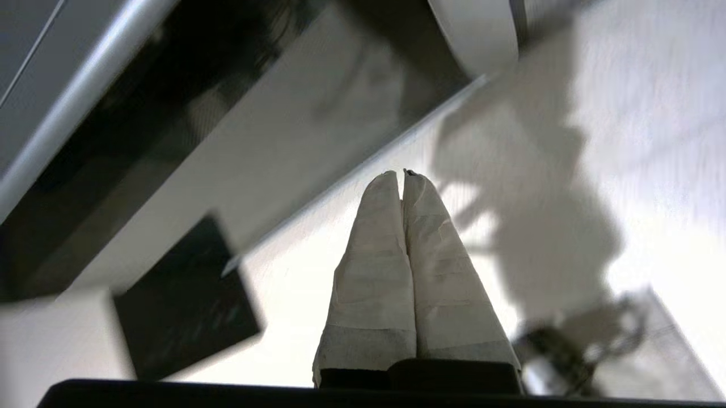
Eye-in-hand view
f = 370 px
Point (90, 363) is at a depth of 722 millimetres.
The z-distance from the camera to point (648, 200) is 278 millimetres.
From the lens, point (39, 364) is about 843 millimetres away.
